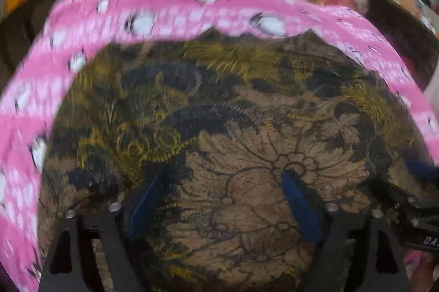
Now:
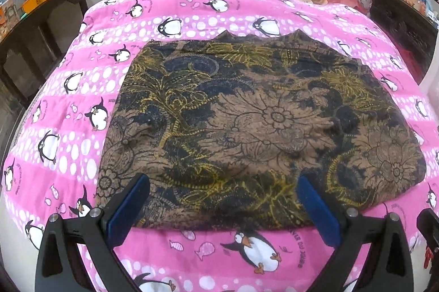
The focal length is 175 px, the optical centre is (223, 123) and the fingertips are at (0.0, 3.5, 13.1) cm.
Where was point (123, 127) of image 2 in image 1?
[56, 190]
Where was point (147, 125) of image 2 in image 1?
[88, 192]
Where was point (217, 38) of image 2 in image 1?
[199, 39]
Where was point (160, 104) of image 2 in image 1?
[107, 154]
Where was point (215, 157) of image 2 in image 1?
[195, 258]
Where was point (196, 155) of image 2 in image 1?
[164, 253]
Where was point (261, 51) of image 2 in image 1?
[264, 57]
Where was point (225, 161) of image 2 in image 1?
[212, 267]
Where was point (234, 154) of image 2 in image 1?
[228, 252]
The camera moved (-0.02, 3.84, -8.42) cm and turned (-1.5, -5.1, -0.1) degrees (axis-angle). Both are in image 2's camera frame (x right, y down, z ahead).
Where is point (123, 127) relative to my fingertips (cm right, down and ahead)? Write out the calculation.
Same point in image 1: (56, 190)
Lens distortion: too large to triangulate
Depth ≈ 16.2 cm
Right of the camera ≈ -10.5 cm
Down from the camera ≈ 0.4 cm
Offset = (right, down, depth) - fingertips = (-10.5, 0.4, 16.2) - (0.0, 3.5, 13.1) = (-10.5, -3.1, 3.1) cm
Between the fingers? no
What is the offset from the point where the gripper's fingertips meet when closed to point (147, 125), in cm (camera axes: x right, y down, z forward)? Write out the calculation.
Same point in image 1: (88, 192)
Lens distortion: too large to triangulate
Depth ≈ 16.9 cm
Right of the camera ≈ -8.0 cm
Down from the camera ≈ 0.2 cm
Offset = (right, down, depth) - fingertips = (-8.0, 0.2, 16.9) - (0.0, 3.5, 13.1) = (-8.0, -3.3, 3.8) cm
Between the fingers? no
